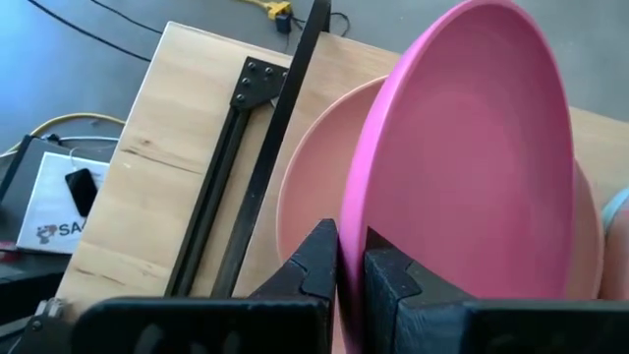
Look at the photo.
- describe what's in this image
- A black gripper holds a bright pink dish up on its edge over a light wooden table, with a paler pink round dish beneath it and black metal bars alongside.
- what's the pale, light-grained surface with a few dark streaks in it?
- It's a wooden tabletop.
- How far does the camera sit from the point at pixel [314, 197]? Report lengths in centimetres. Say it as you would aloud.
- twenty-one centimetres
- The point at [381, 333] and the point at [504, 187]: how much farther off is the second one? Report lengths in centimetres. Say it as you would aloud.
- eleven centimetres
